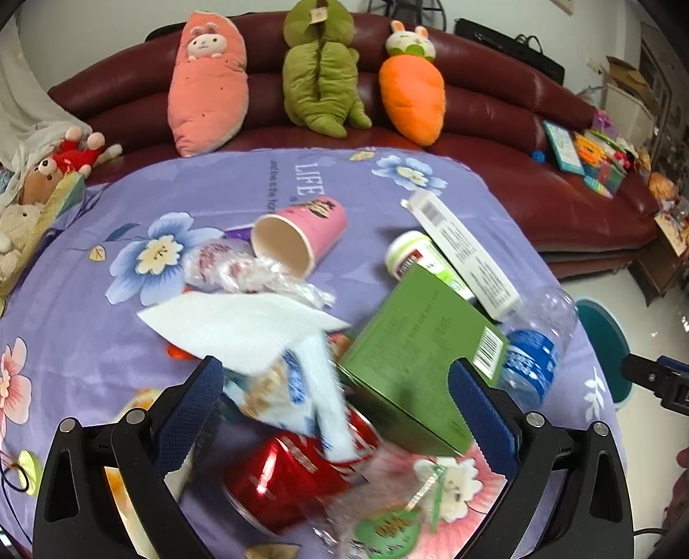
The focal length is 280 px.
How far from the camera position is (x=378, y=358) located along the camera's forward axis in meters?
0.145

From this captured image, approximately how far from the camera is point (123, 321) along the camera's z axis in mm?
220

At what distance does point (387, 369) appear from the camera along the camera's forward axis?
0.466 ft

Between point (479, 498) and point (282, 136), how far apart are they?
0.850 meters

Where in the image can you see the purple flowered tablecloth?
(94, 352)

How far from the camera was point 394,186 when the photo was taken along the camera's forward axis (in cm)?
41.4

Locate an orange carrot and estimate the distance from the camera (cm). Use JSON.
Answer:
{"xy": [414, 91], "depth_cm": 71.8}

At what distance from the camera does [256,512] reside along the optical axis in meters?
0.104

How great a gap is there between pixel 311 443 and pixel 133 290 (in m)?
0.260

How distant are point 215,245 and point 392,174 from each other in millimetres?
321

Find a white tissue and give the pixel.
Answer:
(242,329)

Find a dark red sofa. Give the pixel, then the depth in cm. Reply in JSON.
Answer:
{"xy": [499, 140], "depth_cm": 96.8}

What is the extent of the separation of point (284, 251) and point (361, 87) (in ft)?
2.743

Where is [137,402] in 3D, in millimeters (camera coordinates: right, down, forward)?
(-137, 82, 132)

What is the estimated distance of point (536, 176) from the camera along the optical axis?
760 mm

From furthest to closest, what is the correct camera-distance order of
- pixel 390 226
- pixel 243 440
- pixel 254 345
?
pixel 390 226 > pixel 243 440 > pixel 254 345

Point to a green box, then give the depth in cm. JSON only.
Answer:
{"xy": [414, 352], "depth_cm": 15.2}

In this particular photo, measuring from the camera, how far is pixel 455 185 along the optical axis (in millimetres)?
453

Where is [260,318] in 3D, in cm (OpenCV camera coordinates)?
(-5.7, 2.6, 17.9)

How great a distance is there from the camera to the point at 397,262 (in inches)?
10.21

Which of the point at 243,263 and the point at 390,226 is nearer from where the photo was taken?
the point at 243,263

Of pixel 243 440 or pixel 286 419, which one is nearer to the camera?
pixel 286 419

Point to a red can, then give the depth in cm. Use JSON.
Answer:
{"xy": [287, 478], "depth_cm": 12.1}
